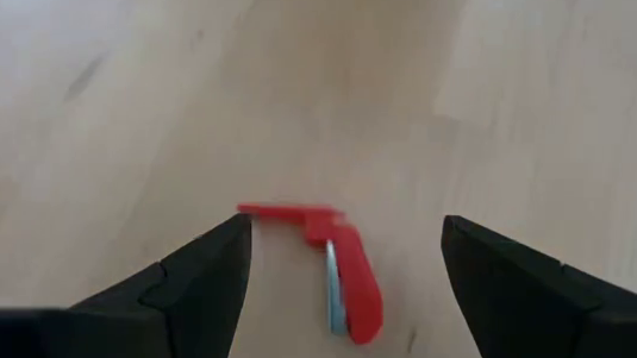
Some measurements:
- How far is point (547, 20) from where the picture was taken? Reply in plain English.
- Close to 17.8cm.
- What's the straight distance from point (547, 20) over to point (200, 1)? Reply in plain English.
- About 16.2cm.
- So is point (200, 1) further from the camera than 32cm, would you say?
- no
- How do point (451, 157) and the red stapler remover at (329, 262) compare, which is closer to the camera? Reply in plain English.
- The red stapler remover at (329, 262).
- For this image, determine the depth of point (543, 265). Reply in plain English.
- I'd say 7.5cm.
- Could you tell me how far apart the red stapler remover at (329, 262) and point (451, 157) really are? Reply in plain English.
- Around 6.7cm, point to point.
